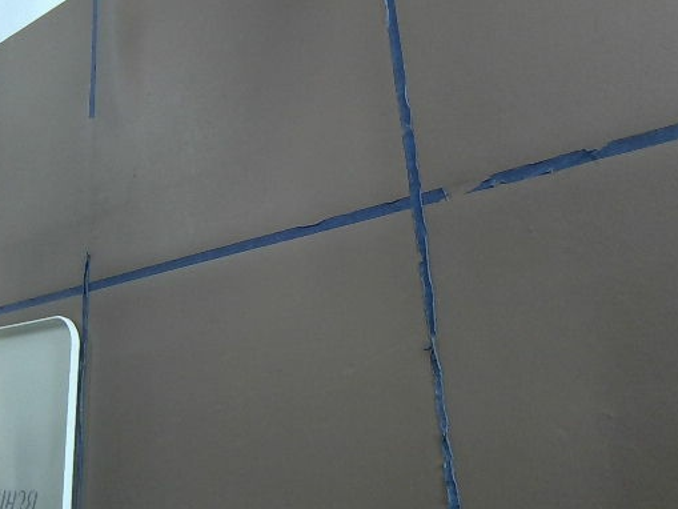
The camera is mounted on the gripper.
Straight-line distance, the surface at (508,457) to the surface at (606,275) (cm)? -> 13.3 cm
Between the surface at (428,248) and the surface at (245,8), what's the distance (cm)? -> 32.8 cm
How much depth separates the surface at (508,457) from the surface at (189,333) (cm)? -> 17.1 cm
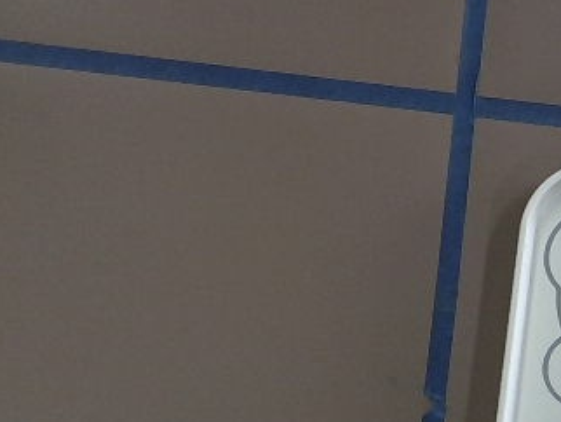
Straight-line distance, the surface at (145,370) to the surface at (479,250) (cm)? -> 15.8 cm
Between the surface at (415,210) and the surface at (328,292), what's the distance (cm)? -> 5.4 cm
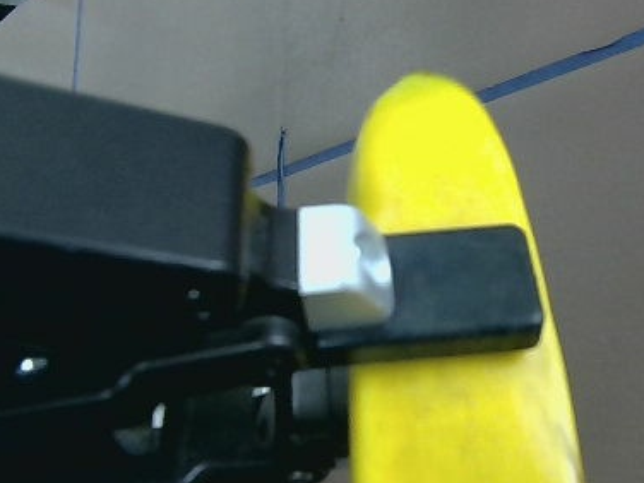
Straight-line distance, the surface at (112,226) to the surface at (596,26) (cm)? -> 42.4 cm
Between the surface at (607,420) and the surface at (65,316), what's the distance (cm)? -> 37.0 cm
